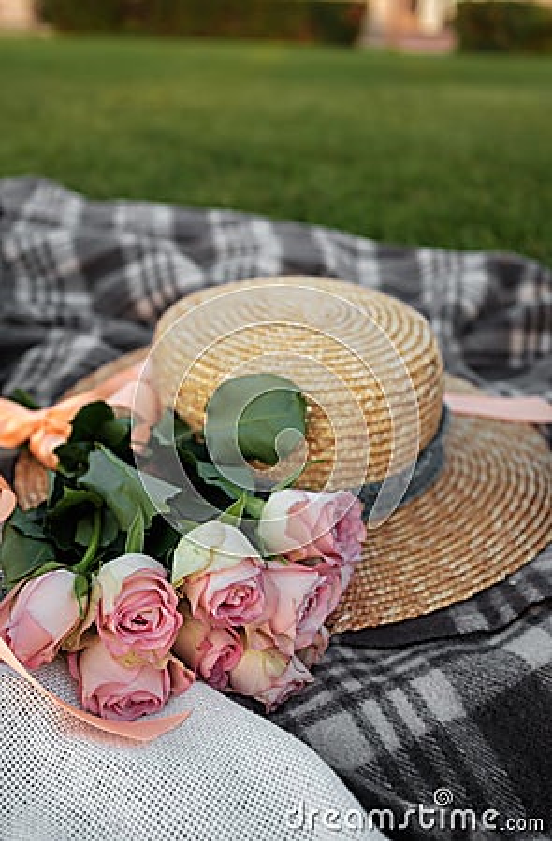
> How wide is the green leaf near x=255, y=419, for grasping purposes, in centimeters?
5.3 cm
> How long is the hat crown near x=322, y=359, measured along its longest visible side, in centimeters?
18.2 cm
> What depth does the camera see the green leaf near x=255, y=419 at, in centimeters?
96.6 cm
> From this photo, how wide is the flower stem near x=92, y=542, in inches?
0.2 in
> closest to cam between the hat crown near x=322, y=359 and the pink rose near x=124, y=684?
the pink rose
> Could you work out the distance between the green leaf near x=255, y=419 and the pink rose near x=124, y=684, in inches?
7.4 in
